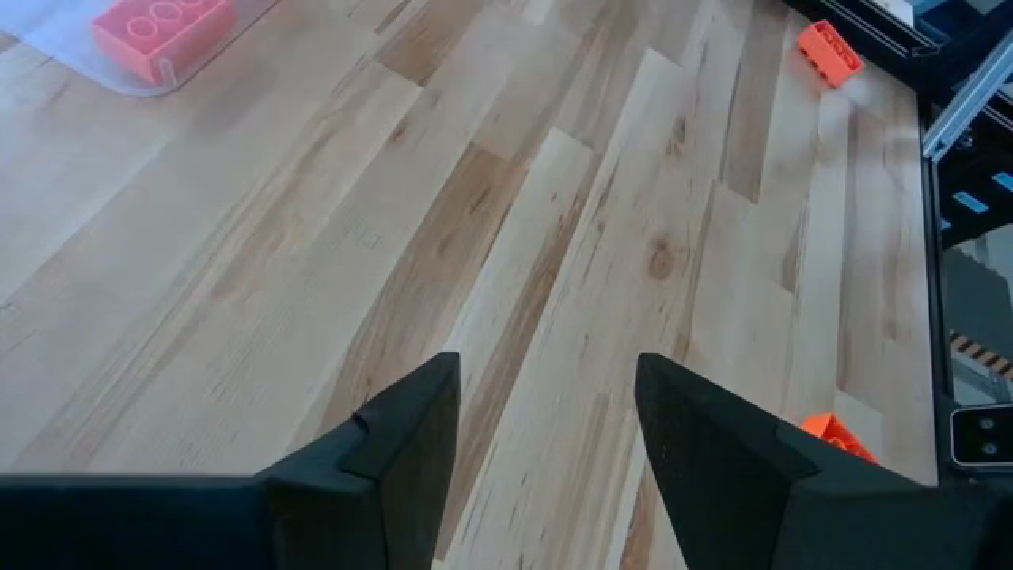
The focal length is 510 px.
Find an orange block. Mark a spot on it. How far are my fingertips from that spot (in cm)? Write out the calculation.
Where the fingertips would meet: pixel (557, 379), depth ≈ 11.0 cm
Orange block: pixel (825, 48), depth ≈ 50.6 cm
Forward = object depth - fingertip depth = 50.6 - 11.0 = 39.6 cm
Right of the fingertips ≈ 30.4 cm
Down from the fingertips ≈ -26.0 cm
Distance = sqrt(forward^2 + right^2 + down^2) = sqrt(39.6^2 + 30.4^2 + (-26.0)^2) = 56.3 cm
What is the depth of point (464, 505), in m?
0.246
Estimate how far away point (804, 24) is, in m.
0.546
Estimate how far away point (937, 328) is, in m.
0.421
